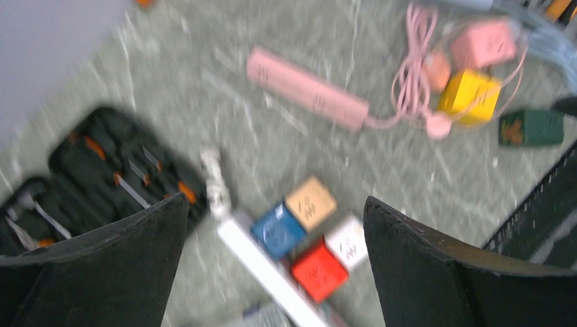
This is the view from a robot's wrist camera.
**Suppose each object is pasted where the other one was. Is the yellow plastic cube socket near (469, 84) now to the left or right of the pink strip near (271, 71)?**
left

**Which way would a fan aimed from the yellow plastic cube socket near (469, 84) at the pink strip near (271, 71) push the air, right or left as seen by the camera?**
left

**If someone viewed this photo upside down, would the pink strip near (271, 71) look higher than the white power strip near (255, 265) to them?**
no

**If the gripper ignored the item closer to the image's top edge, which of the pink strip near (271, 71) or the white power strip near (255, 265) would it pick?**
the white power strip

